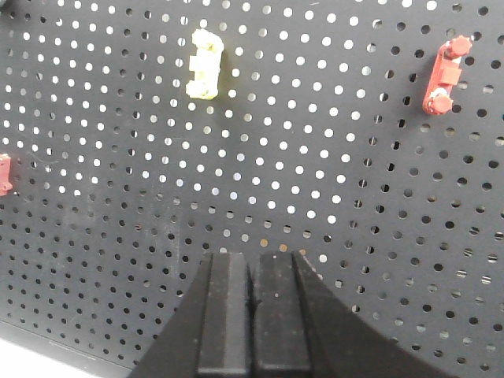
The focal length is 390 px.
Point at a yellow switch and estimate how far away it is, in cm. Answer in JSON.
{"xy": [204, 64], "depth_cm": 28.4}
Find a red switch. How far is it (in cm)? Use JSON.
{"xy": [446, 75], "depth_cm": 25.3}
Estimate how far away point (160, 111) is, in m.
0.329
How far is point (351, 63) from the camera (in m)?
0.289
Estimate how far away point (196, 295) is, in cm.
9.1
